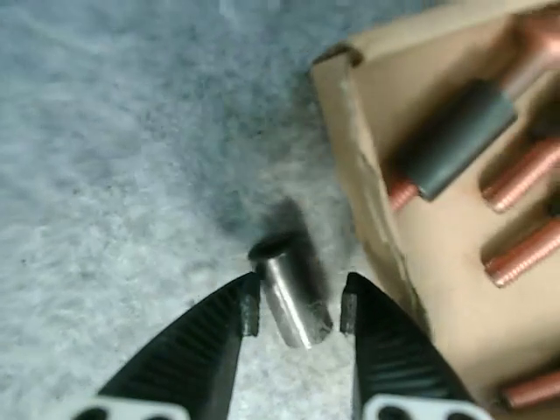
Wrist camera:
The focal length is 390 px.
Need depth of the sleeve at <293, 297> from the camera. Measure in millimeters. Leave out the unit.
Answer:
121
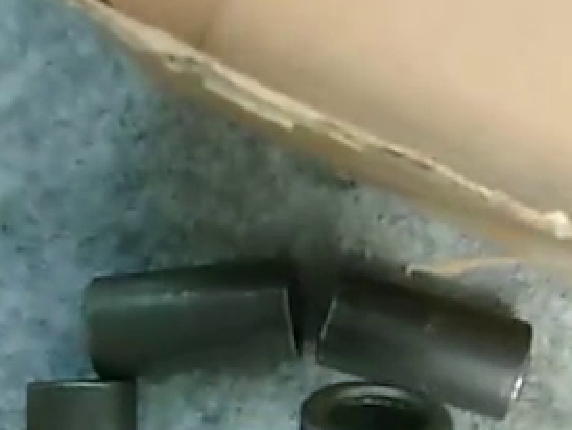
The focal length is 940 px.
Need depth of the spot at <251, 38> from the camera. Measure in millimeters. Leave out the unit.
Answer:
183
